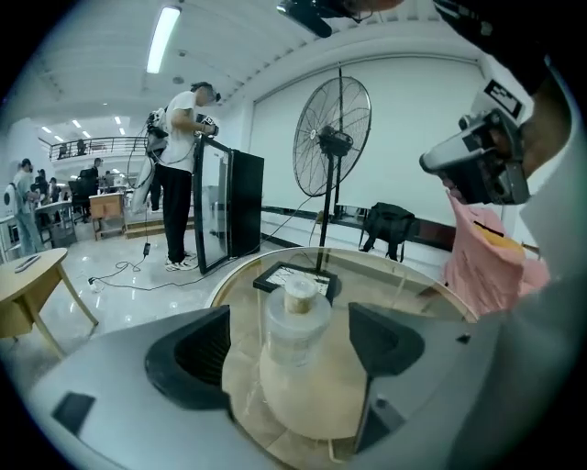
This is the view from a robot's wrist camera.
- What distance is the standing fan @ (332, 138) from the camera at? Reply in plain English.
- The camera's distance to the standing fan @ (332, 138) comes out to 29.7 inches.
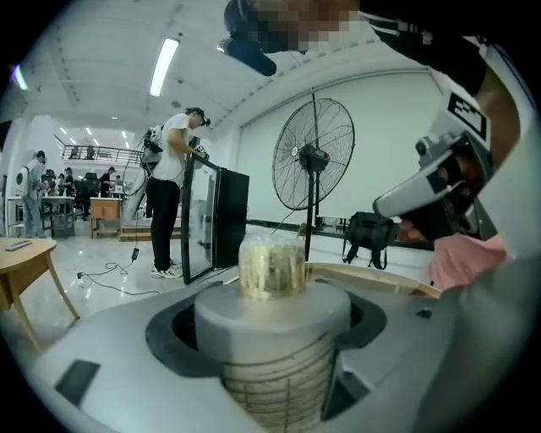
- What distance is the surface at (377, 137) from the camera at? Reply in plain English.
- The camera's distance to the surface at (377, 137) comes out to 40.7 inches.
